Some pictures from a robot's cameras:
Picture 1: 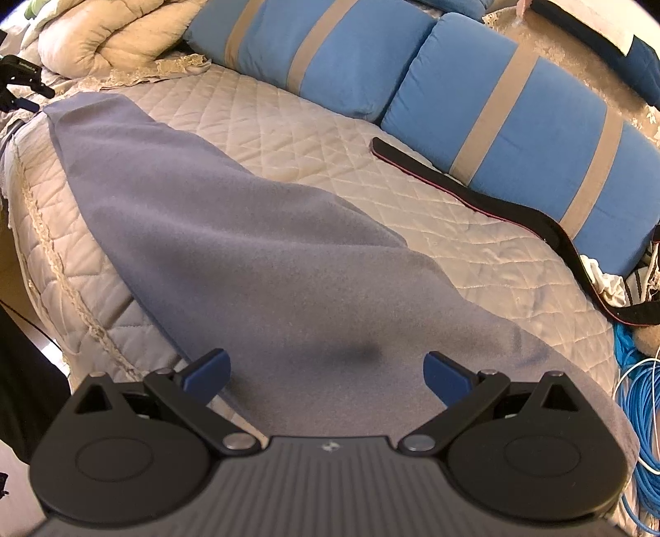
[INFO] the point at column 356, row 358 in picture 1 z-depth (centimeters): 16.2
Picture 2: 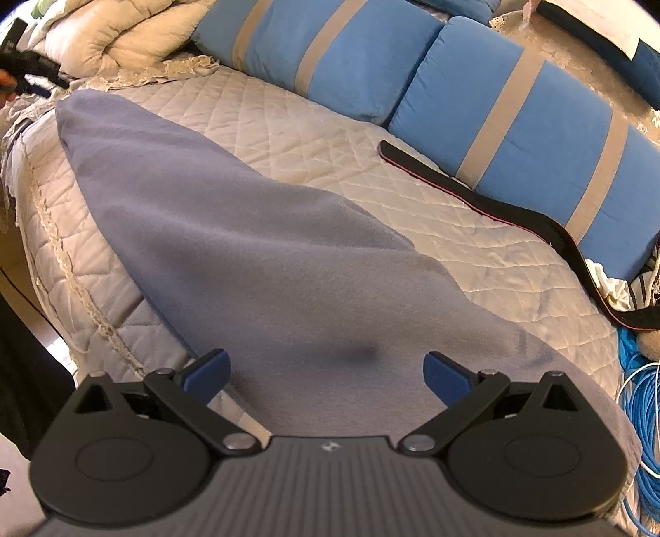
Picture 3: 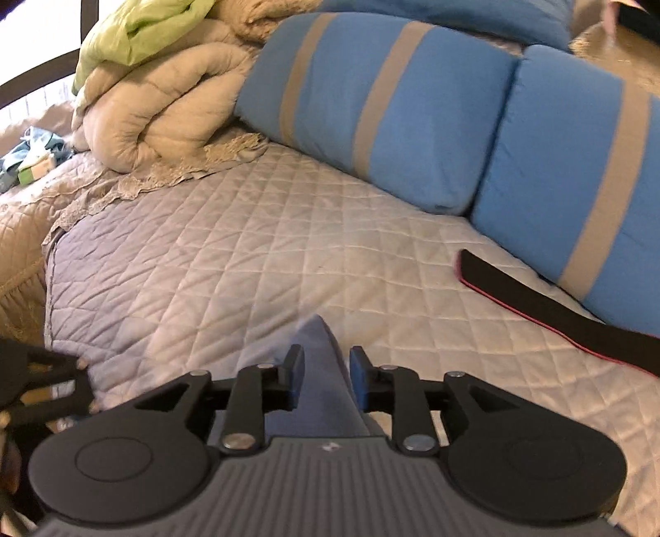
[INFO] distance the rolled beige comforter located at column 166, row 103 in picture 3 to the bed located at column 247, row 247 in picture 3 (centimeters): 48.1
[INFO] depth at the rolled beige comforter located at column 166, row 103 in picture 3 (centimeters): 54.3
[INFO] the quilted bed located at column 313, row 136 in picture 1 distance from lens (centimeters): 42.6
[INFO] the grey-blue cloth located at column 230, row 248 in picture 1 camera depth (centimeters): 17.8
